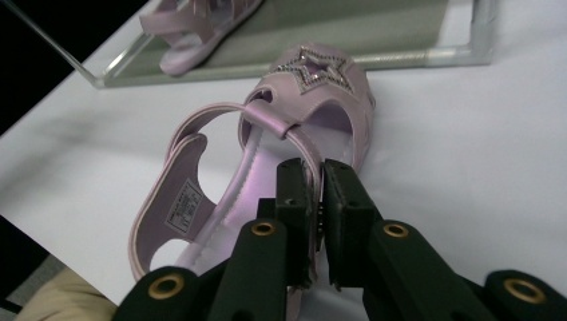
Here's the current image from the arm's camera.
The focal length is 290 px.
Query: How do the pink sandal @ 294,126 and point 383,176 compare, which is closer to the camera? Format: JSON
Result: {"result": "pink sandal @ 294,126"}
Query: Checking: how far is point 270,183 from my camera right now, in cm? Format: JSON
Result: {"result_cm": 14.1}
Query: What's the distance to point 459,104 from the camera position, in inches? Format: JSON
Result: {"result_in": 6.3}
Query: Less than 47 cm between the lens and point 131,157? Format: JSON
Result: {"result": true}
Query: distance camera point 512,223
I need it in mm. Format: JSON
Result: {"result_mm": 117}
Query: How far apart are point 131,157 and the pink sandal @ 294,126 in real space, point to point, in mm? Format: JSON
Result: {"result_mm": 235}
